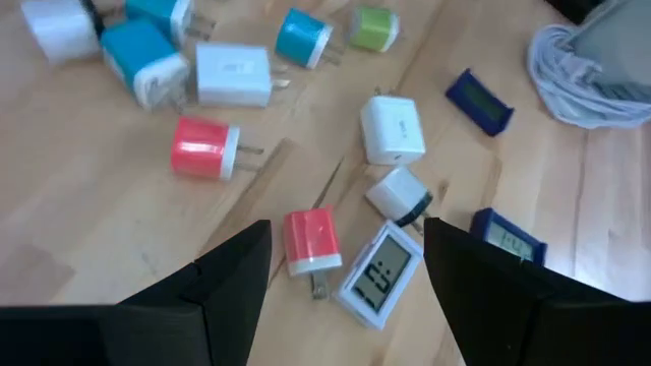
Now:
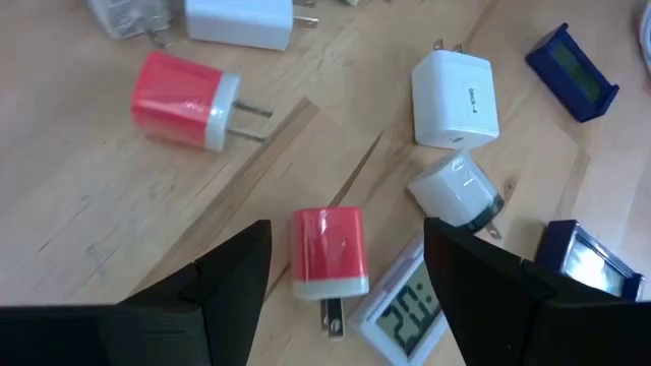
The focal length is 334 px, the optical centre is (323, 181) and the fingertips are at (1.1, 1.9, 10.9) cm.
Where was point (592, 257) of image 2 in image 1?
[507, 233]
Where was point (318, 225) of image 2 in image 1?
[302, 222]
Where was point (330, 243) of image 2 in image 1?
[311, 233]
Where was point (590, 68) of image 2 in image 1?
[491, 97]
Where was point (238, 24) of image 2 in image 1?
[233, 93]
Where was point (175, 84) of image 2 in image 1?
[199, 138]
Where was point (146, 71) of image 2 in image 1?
[179, 131]
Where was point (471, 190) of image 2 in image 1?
[409, 191]
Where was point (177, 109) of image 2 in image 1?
[201, 154]
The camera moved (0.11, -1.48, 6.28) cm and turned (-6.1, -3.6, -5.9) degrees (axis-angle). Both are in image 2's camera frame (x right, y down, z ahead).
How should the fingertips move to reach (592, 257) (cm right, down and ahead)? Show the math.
Match in image 1: (507, 233)
Lens distortion: small
With the camera's turn undone = (507, 233) rotated by (6.1, 3.6, 5.9) degrees = (528, 218)
Parallax in x = 528 − 592 = -64 px
Pixels from centre = 528 − 323 = 205 px
Depth = (focal length × move right − pixels from centre × move ahead) / parallax = (334 × 0.11 − 205 × 6.28) / (-64) = (36.74 − 1287.4) / (-64) = -1250.66 / (-64) = 19.5 cm
Right of the camera ≈ 16.0 cm
Down from the camera ≈ 4.5 cm
From the fingertips = (right, down, depth) − fingertips = (16.0, 4.5, 19.5) − (1.1, 1.9, 10.9) = (14.9, 2.6, 8.6) cm
Would the fingertips close on that exact spot? no
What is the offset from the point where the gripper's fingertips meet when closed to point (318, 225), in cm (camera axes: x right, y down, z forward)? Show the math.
Match in image 1: (302, 222)
Lens distortion: small
With the camera's turn undone = (302, 222) rotated by (6.1, 3.6, 5.9) degrees = (321, 185)
Parallax in y = 185 − 225 = -40 px
Pixels from centre = 185 − 181 = 4 px
Depth = (focal length × move down − pixels from centre × move ahead) / parallax = (334 × (-1.48) − 4 × 6.28) / (-40) = (-494.32 − 25.12) / (-40) = -519.44 / (-40) = 13.0 cm
Right of the camera = (x − centre x) × depth / focal length = (318 − 323) × 13.0 / 334 = -0.2 cm
Down from the camera = (y − centre y) × depth / focal length = (225 − 181) × 13.0 / 334 = 1.7 cm
From the fingertips = (right, down, depth) − fingertips = (-0.2, 1.7, 13.0) − (1.1, 1.9, 10.9) = (-1.3, -0.2, 2.1) cm
Would the fingertips close on that exact spot? no
